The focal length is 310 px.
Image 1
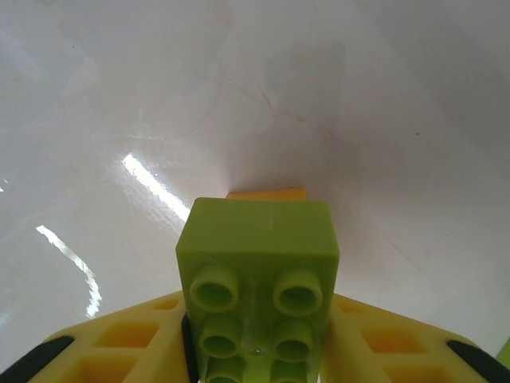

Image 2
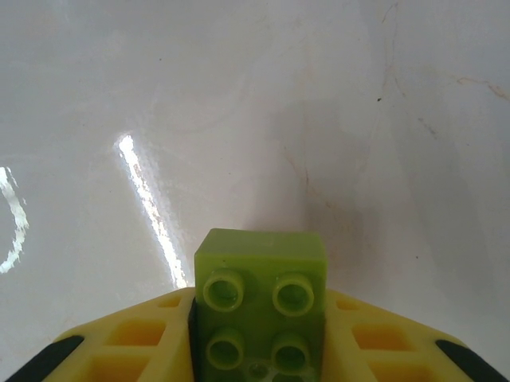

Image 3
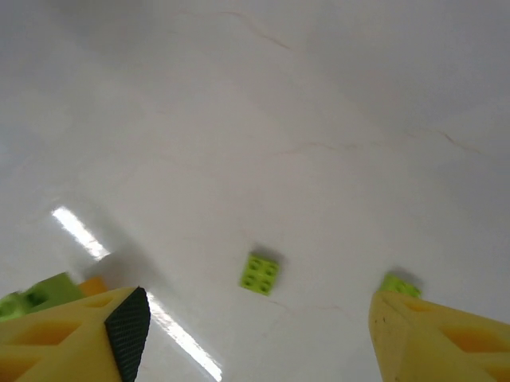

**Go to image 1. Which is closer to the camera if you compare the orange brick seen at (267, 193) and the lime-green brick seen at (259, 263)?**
the lime-green brick

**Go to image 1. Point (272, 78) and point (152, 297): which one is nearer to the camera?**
point (272, 78)

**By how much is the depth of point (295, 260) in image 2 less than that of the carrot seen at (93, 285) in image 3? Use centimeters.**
22.7 centimetres

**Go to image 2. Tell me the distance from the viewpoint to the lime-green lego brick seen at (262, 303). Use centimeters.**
7.6 centimetres

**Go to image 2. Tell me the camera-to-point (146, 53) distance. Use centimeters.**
12.6 centimetres

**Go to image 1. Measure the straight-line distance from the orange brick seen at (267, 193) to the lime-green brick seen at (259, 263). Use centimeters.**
6.1 centimetres

